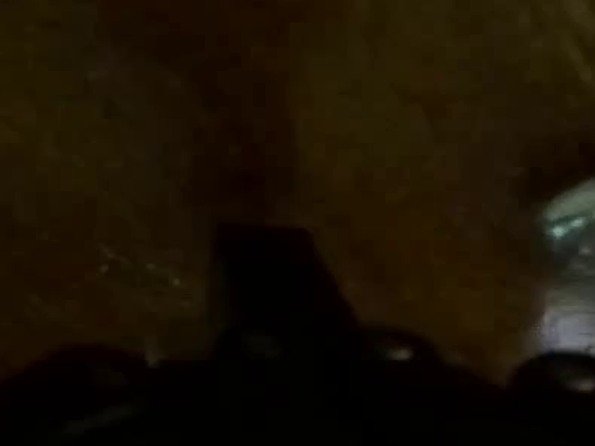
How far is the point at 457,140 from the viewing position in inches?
6.65

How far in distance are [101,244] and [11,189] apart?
0.066 feet

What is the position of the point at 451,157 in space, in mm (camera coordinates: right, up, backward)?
(22, 10, -172)

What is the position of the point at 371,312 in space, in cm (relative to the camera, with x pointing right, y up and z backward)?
(1.2, -1.6, -20.4)

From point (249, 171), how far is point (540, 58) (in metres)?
0.042

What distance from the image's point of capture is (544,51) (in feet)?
0.514

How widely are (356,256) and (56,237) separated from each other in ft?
0.164

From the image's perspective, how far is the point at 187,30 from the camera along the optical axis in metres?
0.142

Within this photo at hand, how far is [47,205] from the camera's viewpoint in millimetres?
166

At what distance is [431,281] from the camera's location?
0.650 feet

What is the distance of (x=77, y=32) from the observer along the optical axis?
0.456 ft

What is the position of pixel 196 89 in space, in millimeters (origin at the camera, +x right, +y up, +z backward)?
(-14, 18, -151)

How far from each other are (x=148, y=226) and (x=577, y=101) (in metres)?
0.064

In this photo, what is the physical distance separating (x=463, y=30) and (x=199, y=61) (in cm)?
3.4

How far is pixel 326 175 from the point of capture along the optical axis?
0.559 ft

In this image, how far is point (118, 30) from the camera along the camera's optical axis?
14.0 centimetres

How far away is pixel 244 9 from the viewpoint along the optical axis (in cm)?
14.1

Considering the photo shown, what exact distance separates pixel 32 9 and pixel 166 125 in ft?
0.095
